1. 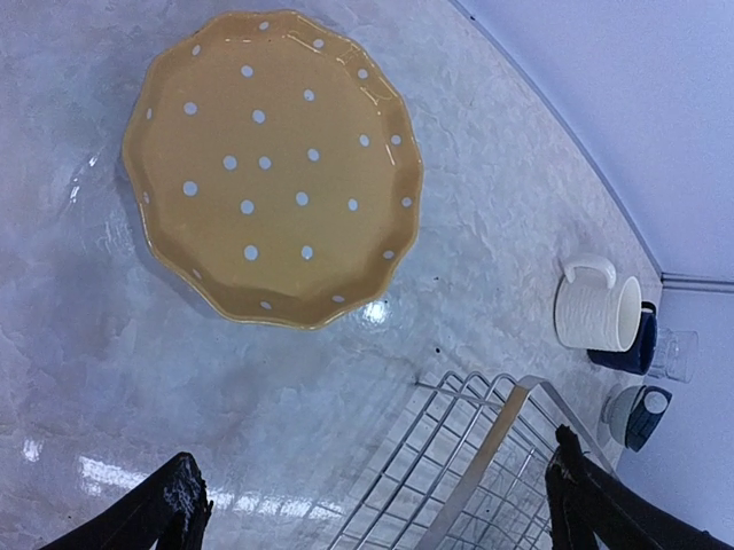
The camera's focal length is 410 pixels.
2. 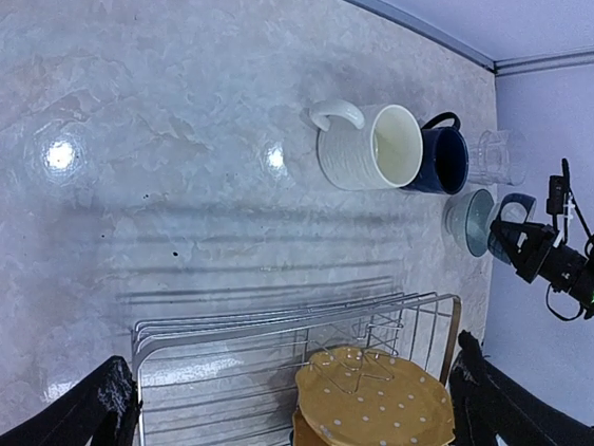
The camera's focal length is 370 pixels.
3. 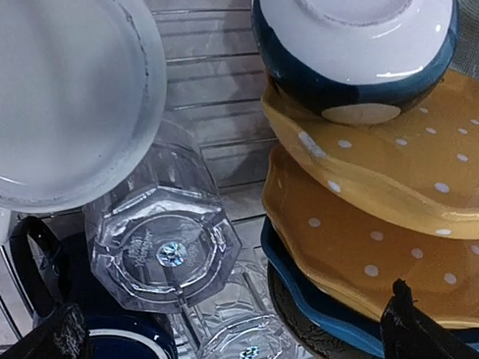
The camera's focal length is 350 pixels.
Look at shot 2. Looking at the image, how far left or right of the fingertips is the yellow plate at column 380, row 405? 10.6 centimeters to the right
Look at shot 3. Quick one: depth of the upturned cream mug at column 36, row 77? 10.5 centimeters
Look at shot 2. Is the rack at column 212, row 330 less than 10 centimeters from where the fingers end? no
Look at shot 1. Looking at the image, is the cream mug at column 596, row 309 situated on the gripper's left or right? right
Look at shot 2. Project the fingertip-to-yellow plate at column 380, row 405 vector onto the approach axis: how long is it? 16.1 centimeters
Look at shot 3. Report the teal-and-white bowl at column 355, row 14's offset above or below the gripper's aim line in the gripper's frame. 8.1 centimeters up
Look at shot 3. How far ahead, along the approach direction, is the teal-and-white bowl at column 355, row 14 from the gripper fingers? 7.4 centimeters
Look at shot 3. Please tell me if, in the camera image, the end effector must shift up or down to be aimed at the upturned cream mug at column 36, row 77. up
